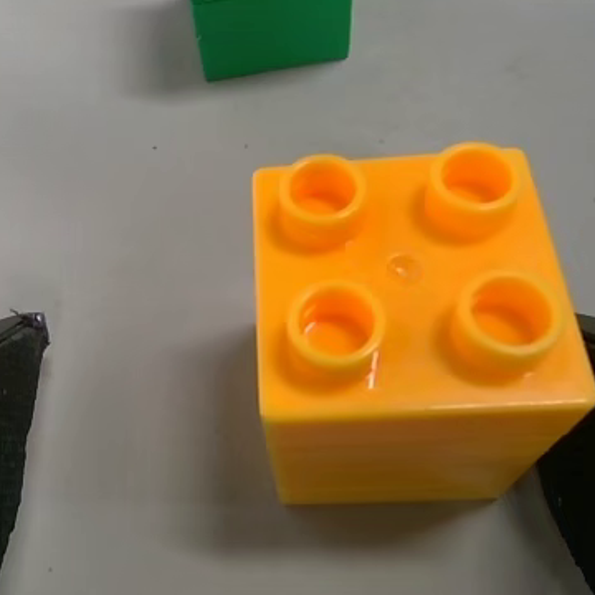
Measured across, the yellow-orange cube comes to 0.034 meters.
